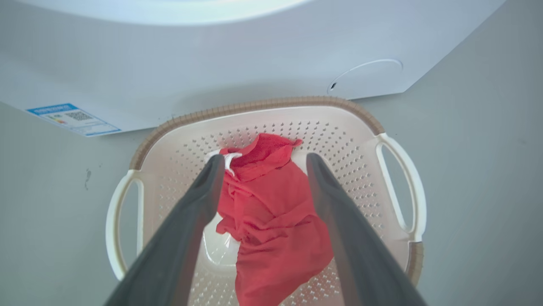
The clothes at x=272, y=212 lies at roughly 0.247 m from the camera.
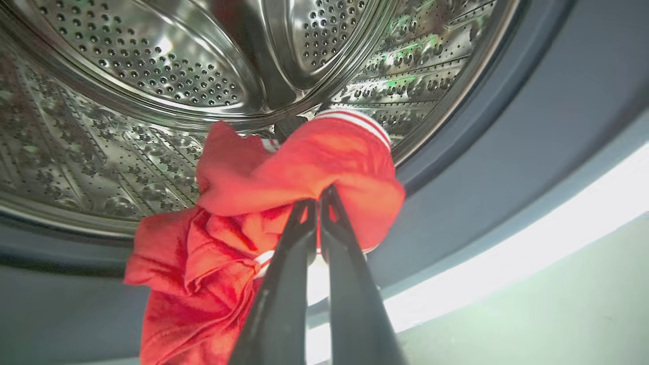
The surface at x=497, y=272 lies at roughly 0.218 m from the camera.
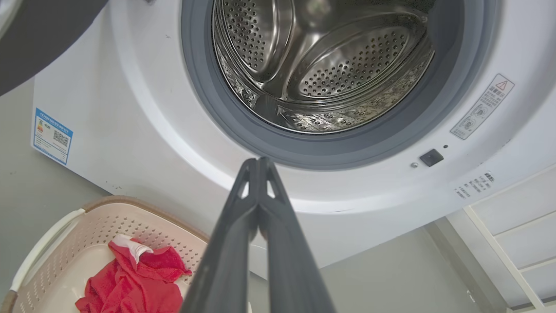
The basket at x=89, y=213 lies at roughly 0.351 m from the camera.
